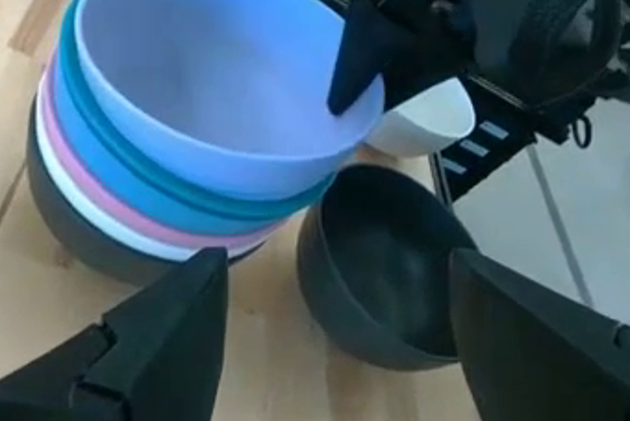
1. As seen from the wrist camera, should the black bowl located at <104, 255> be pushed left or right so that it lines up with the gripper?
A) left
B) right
B
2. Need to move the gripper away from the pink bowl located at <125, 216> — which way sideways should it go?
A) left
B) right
B
